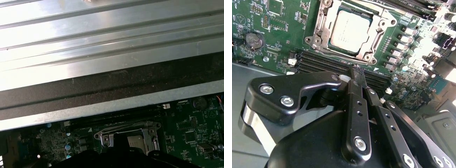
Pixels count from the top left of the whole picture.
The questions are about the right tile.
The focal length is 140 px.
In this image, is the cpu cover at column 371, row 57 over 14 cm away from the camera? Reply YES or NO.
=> YES.
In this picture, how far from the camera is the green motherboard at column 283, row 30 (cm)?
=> 18.0 cm.
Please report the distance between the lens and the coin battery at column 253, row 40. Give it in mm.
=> 181 mm.
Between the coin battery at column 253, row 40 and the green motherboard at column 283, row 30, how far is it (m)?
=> 0.040 m.
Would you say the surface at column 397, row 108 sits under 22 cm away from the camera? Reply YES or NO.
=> YES.
